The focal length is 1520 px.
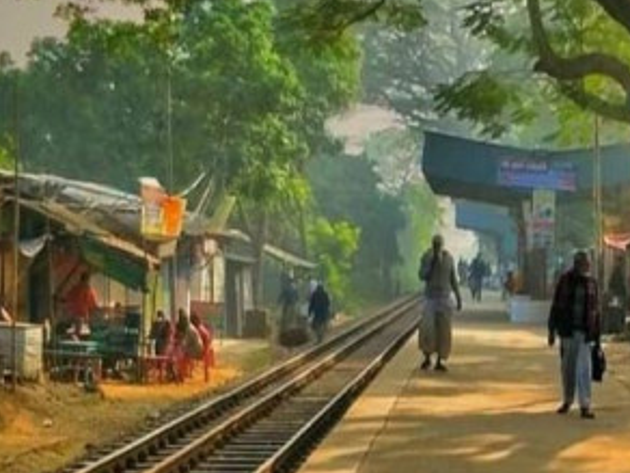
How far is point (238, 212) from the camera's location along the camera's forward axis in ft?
161

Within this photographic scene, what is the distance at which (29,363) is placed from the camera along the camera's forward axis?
832 inches

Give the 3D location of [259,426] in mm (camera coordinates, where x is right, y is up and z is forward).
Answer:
(-647, -2231, 17769)

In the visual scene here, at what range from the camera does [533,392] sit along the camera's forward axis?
19.6 m

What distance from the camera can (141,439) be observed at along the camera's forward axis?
50.6 feet

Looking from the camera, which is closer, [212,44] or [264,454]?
[264,454]

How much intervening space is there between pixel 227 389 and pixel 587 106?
8514mm

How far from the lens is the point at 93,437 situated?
1703cm

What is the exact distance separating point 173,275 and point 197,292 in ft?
22.1

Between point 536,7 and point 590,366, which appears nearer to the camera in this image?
point 590,366

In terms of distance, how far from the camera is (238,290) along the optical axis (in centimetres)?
4855

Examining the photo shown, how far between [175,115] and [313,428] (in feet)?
86.7

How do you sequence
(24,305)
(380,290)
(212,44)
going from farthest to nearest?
(380,290)
(212,44)
(24,305)

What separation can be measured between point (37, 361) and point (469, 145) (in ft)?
93.3

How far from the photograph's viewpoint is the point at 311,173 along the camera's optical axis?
244 feet

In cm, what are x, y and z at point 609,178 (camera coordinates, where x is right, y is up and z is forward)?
(935, 185, 4818)

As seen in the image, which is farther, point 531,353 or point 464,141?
point 464,141

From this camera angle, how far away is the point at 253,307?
47019mm

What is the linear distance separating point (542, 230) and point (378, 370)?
53.2 feet

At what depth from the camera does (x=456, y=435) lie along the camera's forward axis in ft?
47.3

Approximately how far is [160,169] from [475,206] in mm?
32278

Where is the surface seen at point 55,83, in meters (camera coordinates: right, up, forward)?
(-7.75, 4.55, 45.67)

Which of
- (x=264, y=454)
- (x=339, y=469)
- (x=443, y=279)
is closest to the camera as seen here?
(x=339, y=469)
